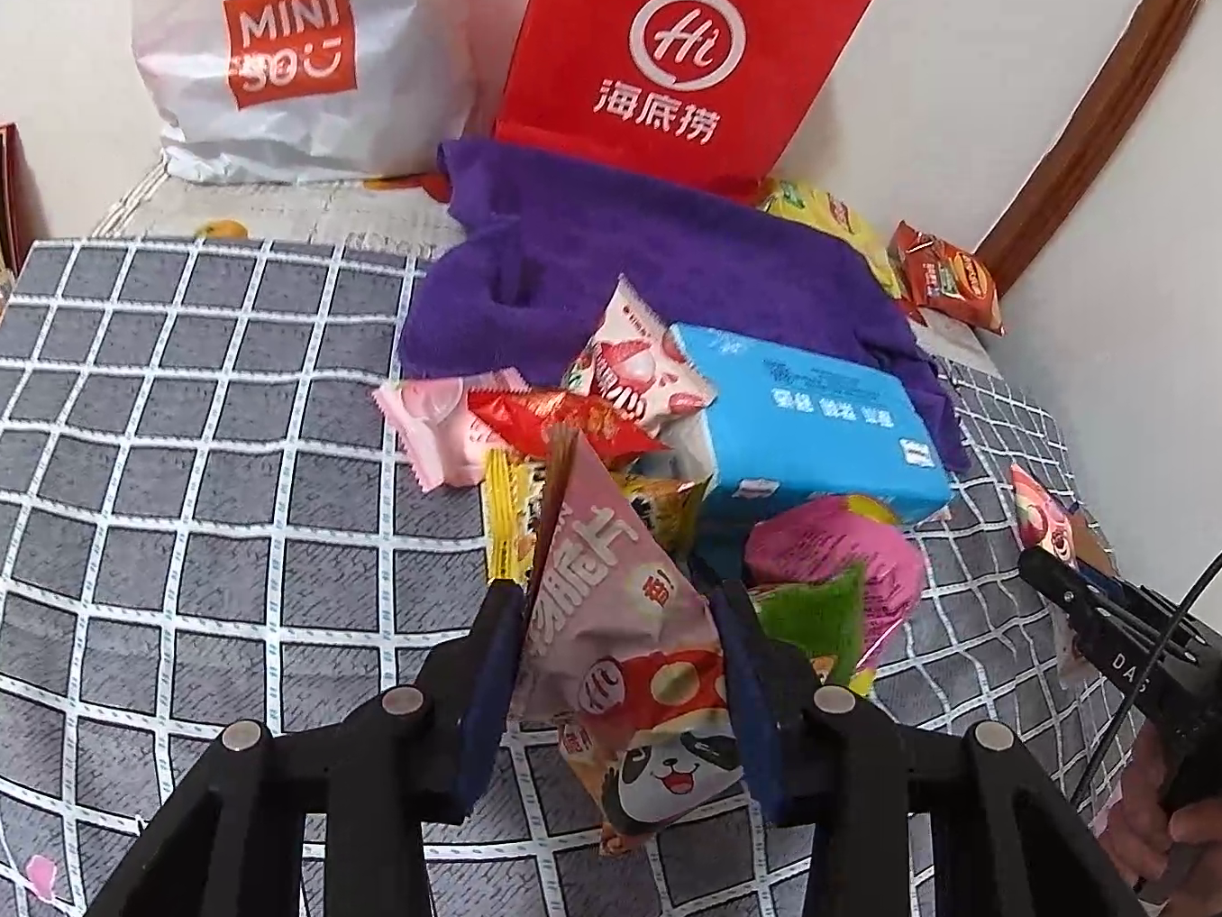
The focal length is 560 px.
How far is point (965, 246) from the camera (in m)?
0.645
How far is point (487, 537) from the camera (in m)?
0.213
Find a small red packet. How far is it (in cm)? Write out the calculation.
Pixel: (523, 419)
Endpoints: (475, 414), (653, 437)
Apparent size = √((653 - 475)² + (437 - 414)²) = 179 px
True size ≈ 6.8 cm
Distance = focal length × true size / apparent size = 560 × 6.8 / 179 = 21.3 cm
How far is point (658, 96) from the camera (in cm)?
35.1
